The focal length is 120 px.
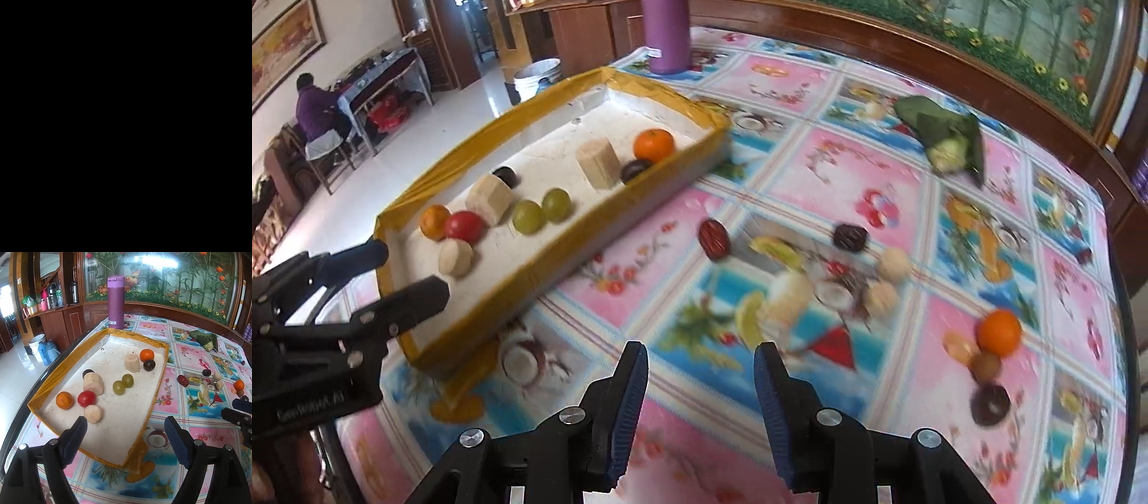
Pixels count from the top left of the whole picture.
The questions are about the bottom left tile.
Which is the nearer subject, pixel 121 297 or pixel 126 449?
pixel 126 449

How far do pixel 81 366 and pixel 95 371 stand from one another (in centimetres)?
4.0

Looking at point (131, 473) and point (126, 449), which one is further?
point (126, 449)

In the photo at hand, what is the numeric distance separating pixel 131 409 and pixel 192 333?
418 mm

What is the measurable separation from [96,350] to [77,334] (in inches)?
49.98

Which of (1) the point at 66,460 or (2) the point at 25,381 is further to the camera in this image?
(2) the point at 25,381

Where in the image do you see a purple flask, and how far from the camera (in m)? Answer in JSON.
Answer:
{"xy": [116, 302], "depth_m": 0.364}

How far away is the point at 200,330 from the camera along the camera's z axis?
0.47m

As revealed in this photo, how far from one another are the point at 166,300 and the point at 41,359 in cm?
186.8

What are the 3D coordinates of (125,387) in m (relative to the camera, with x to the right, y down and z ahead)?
(0.000, 0.020, 0.234)

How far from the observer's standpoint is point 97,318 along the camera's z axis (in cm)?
125.2

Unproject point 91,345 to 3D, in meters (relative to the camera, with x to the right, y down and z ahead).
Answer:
(-0.087, -0.083, 0.290)

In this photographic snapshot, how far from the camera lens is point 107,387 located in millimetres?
236

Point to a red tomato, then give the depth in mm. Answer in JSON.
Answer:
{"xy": [86, 398], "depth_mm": 186}

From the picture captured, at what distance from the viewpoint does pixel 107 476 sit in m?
0.12

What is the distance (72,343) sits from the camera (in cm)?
35.9

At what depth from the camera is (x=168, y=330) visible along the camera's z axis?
0.46m

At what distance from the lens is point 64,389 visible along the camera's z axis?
8.87 inches

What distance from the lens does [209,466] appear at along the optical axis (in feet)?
0.39
